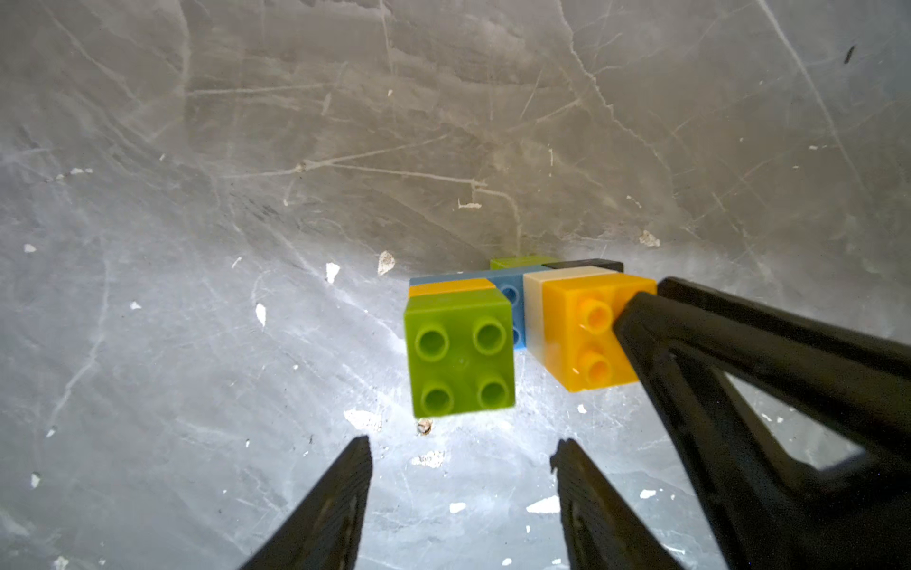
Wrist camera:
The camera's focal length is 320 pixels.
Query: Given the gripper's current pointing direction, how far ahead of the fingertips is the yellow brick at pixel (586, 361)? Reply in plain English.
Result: The forward offset of the yellow brick at pixel (586, 361) from the gripper's fingertips along the gripper's pointing direction is 1.5 cm.
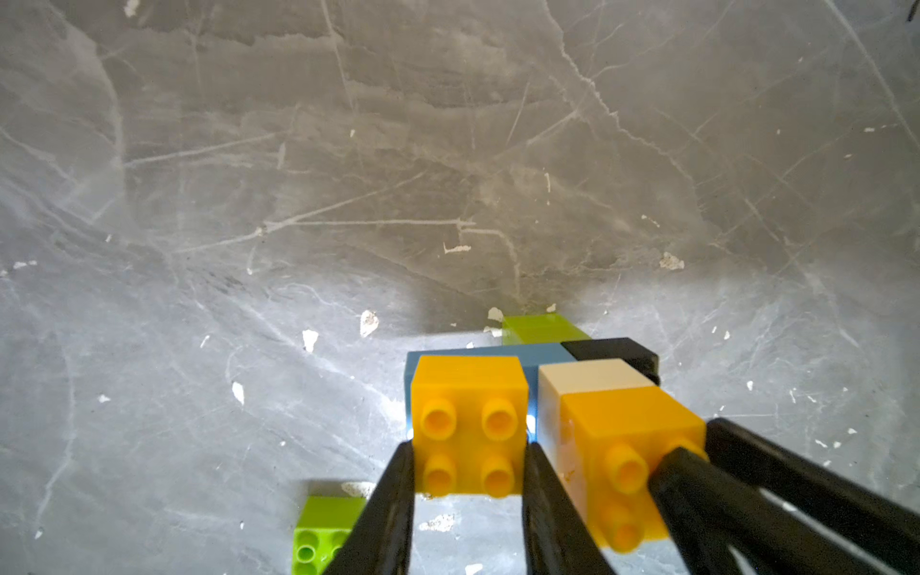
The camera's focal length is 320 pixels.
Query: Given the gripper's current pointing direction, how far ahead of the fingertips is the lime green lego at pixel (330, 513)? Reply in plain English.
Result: The forward offset of the lime green lego at pixel (330, 513) from the gripper's fingertips along the gripper's pointing direction is 3.5 cm.
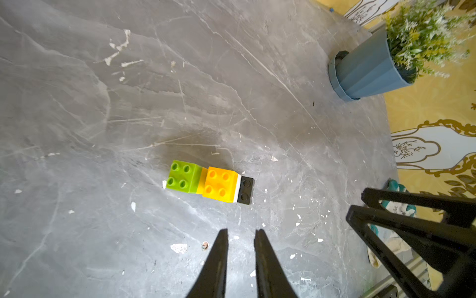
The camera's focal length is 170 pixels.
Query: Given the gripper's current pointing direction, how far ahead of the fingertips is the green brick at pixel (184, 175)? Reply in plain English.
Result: The forward offset of the green brick at pixel (184, 175) from the gripper's fingertips along the gripper's pointing direction is 9.3 cm.
